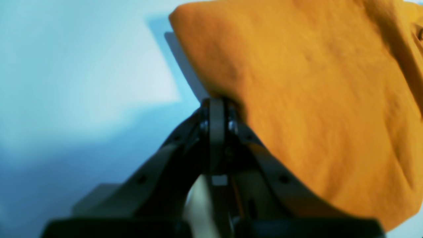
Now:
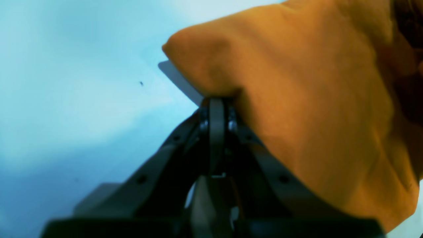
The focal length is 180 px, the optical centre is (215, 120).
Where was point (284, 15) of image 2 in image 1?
out of view
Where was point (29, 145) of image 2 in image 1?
[132, 63]
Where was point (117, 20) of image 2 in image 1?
out of view
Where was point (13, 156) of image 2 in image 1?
[118, 70]
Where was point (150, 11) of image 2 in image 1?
out of view
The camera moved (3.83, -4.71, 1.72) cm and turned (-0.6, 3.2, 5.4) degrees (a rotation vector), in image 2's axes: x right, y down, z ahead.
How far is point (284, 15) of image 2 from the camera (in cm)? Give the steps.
Match in image 1: out of view, so can't triangulate
Estimated depth ≈ 12.8 cm
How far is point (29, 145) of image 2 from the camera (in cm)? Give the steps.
Match in image 1: (132, 63)
Lens distortion: small
With the camera's turn undone = (132, 63) rotated by (0.6, -3.2, -5.4) degrees = (114, 68)
Parallax in x = 114 - 29 = 85 px
Pixels from centre = 114 - 215 = -101 px
Depth = (focal length · move right - pixels from centre · move ahead) / parallax = (180 · 3.83 - (-101) · 1.72) / 85 = (689.4 - (-173.72)) / 85 = 863.12 / 85 = 10.2 cm
